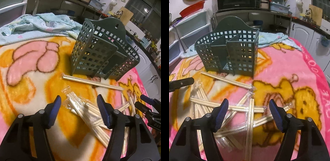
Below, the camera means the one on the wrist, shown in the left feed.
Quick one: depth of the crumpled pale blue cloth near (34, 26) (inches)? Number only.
8.0
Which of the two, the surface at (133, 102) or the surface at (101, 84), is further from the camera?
surface at (133, 102)
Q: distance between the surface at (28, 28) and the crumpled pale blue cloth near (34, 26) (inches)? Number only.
1.1
